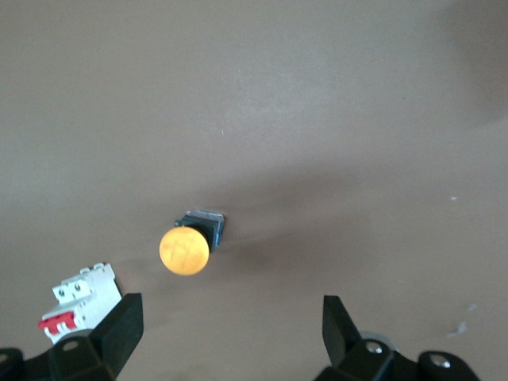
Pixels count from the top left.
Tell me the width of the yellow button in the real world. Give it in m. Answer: 0.039
